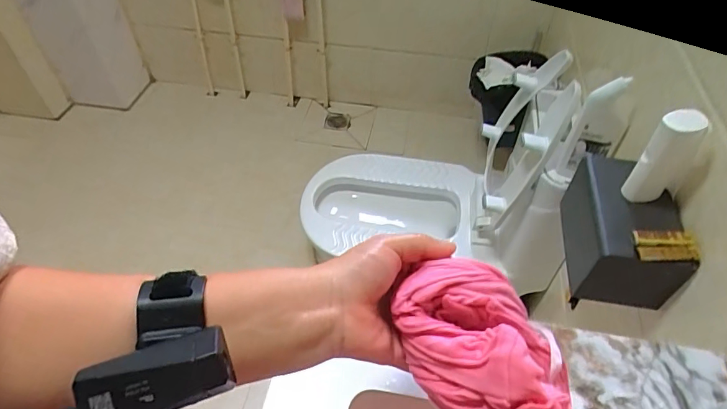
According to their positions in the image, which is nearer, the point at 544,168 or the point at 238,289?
the point at 238,289

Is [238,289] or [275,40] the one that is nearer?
[238,289]

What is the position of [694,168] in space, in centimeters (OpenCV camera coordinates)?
(43.9, -4.7, 60.8)

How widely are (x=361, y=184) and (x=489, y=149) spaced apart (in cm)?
40.7

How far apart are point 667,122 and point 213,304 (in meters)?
0.565

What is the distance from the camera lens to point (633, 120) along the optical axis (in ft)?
2.670

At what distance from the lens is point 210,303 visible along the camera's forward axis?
0.884 ft

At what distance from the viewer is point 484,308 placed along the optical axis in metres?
0.298

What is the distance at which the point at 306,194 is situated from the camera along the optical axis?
1.488 meters

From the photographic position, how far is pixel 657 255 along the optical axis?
0.596 m

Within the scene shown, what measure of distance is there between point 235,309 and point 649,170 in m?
0.587

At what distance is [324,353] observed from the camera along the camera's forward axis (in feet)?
0.923

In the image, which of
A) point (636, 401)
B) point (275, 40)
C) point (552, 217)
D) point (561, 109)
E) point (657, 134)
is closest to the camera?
point (636, 401)

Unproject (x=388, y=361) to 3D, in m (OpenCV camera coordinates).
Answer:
(0.017, 0.106, 0.310)

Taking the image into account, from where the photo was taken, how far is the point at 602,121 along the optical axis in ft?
2.705

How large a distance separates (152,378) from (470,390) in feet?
0.554

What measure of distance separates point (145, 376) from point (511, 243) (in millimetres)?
1053

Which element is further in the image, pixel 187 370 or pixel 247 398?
pixel 247 398

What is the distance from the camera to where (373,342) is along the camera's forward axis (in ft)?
0.949

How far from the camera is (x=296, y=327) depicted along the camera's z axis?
0.891 ft

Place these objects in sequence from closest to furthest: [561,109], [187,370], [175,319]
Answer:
[187,370]
[175,319]
[561,109]

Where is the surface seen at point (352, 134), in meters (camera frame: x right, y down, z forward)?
(-0.048, -0.291, 1.910)
